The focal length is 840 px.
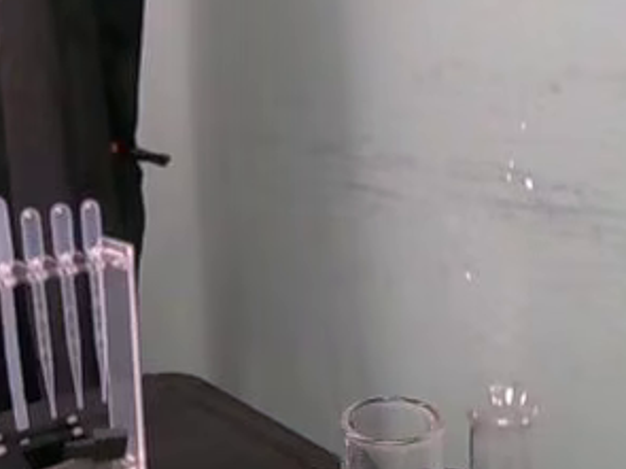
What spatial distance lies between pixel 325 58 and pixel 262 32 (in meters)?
0.15

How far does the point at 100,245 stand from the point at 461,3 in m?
0.47

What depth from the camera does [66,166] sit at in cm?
96.7

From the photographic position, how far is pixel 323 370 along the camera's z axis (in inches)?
47.06

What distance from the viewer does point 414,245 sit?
100.0 cm

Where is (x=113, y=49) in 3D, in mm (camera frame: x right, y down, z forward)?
(-282, -262, 1183)

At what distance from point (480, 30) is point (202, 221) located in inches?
27.01

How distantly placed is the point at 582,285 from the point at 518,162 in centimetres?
14.1

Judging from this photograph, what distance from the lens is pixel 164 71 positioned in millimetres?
1444

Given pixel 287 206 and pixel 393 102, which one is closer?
pixel 393 102

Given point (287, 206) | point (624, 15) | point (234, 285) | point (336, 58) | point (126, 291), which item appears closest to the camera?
point (126, 291)

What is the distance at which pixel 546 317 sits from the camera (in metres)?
0.86

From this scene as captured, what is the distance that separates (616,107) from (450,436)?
0.45 metres

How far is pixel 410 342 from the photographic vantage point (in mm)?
1035

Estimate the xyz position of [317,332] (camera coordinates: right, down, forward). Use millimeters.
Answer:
(7, 137, 1190)

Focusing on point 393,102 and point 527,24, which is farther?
point 393,102

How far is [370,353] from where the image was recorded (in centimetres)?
110.2

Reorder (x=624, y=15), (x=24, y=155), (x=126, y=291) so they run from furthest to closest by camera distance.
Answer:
(x=24, y=155) > (x=624, y=15) > (x=126, y=291)

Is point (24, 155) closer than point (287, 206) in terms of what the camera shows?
Yes

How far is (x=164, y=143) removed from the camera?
4.863ft

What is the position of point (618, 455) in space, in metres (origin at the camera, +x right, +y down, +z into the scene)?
(0.297, 0.214, 0.809)

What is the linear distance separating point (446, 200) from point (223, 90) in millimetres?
493

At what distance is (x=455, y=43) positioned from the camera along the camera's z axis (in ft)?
2.95
